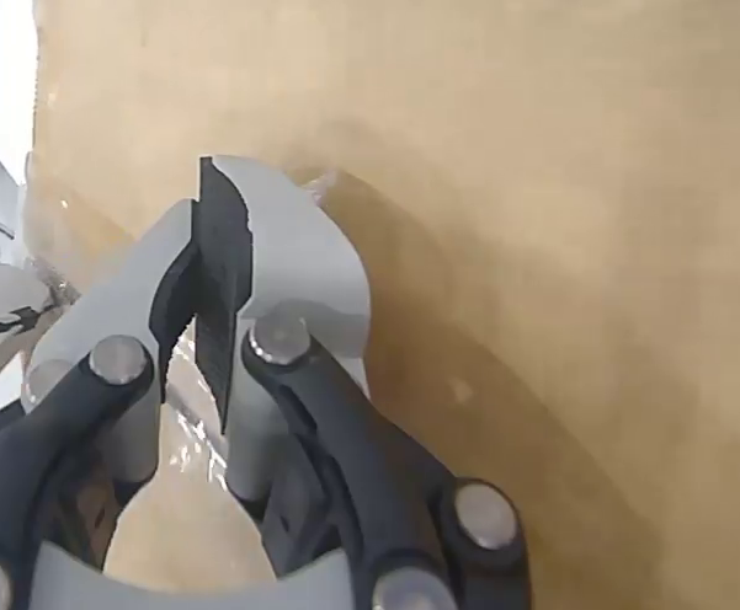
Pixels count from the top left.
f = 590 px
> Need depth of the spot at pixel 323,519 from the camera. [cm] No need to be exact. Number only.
8
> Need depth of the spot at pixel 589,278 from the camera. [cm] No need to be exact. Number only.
8
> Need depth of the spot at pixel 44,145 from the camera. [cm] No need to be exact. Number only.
18
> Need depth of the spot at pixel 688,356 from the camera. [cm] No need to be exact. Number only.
8
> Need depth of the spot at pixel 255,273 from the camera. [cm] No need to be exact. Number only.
9
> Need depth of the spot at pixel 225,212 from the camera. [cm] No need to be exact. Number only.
11
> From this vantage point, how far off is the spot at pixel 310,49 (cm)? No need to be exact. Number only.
10
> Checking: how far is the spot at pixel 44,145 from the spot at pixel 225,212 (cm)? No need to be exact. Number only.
11
